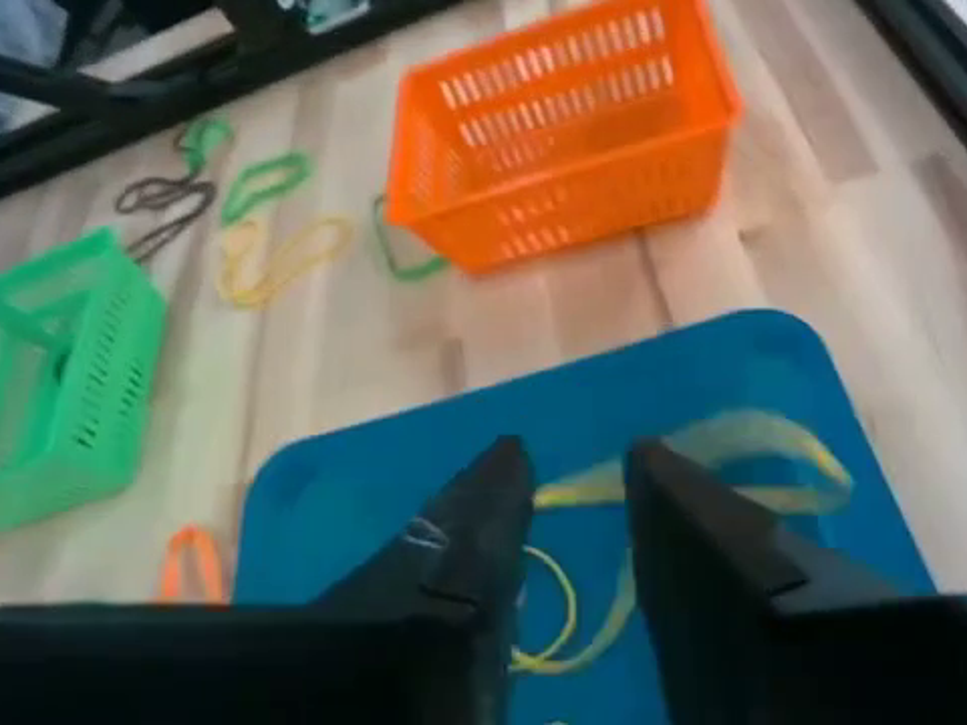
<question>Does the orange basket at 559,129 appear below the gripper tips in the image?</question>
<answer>No.</answer>
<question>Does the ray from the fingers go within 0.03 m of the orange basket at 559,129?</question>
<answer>No.</answer>
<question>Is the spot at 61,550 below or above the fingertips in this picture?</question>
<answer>Below.</answer>
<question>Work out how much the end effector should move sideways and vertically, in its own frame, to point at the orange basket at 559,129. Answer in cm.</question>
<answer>right by 0.8, up by 4.6</answer>
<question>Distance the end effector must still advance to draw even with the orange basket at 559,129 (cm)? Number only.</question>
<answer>28.3</answer>
